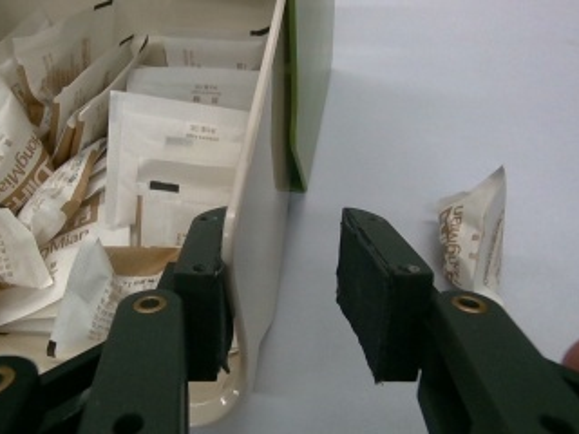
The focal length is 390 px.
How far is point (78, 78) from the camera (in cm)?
16.1
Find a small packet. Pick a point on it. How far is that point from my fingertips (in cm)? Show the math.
Where the fingertips would meet: at (285, 239), depth ≈ 11.2 cm
Small packet: at (230, 49), depth ≈ 16.9 cm
Ahead = object depth - fingertip depth = 16.9 - 11.2 = 5.7 cm
Right of the fingertips ≈ -1.9 cm
Down from the fingertips ≈ -7.9 cm
Distance = √(ahead² + right² + down²) = √(5.7² + (-1.9)² + (-7.9)²) = 9.9 cm
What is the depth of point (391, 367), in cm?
7.6
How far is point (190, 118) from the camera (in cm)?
14.5
